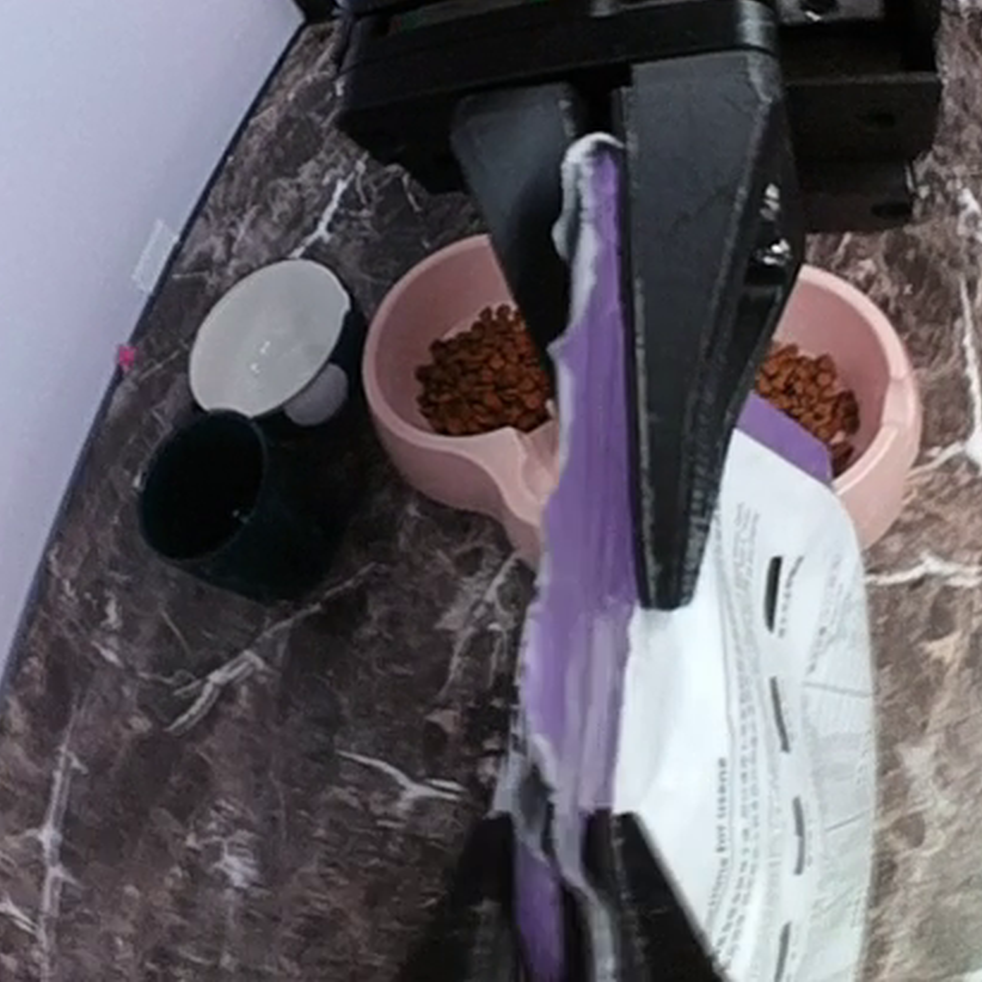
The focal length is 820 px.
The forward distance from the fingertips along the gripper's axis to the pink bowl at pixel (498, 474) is 281 millimeters.
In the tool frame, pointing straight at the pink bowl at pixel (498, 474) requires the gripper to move down.
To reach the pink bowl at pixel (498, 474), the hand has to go left.
